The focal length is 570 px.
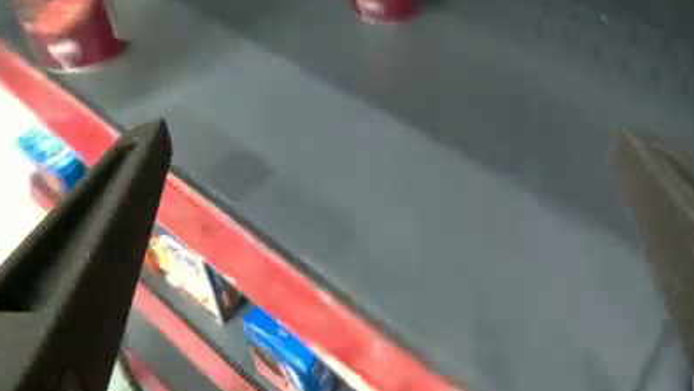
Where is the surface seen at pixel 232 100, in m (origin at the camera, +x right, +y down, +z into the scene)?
(-0.088, -0.073, 0.435)

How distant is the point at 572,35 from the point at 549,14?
31 mm

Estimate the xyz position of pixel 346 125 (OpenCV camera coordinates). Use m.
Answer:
(0.000, -0.052, 0.417)

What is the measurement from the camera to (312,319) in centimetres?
35.4

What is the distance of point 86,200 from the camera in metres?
0.097

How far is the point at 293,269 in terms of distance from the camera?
0.355m

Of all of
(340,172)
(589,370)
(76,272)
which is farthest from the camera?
(340,172)

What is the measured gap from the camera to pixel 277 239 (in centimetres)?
36.6

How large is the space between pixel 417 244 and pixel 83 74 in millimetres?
306

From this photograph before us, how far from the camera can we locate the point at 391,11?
0.477m

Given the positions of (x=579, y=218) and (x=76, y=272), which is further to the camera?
(x=579, y=218)

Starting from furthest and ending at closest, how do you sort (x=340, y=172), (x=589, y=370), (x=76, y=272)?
(x=340, y=172) → (x=589, y=370) → (x=76, y=272)

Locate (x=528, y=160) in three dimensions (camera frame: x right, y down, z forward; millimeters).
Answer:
(124, -24, 388)

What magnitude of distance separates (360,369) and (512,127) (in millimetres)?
198

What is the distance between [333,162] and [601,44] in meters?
0.236

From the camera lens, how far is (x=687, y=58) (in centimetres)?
42.5

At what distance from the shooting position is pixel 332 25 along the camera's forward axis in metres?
0.480

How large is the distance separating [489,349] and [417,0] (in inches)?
12.19

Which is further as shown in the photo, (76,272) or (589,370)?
(589,370)

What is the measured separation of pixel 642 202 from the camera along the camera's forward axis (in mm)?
109

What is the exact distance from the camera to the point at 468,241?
1.166ft

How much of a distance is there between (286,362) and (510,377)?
33.6 cm

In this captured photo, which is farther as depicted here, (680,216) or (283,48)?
(283,48)
